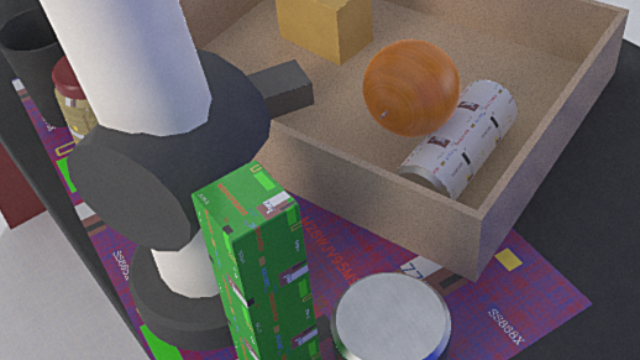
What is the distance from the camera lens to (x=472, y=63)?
0.78 metres

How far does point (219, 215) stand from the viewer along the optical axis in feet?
1.32

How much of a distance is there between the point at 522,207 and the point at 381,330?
7.13 inches

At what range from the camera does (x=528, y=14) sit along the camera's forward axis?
0.77m

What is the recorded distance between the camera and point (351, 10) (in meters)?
0.76

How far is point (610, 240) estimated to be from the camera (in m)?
0.62

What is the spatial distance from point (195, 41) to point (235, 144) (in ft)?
1.20

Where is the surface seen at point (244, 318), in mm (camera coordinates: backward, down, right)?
(-453, 81, -45)

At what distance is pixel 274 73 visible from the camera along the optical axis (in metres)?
0.75

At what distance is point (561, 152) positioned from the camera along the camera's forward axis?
2.261 feet

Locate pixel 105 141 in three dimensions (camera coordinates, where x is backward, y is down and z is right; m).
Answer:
(-0.447, -0.023, -0.126)

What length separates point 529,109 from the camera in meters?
0.73
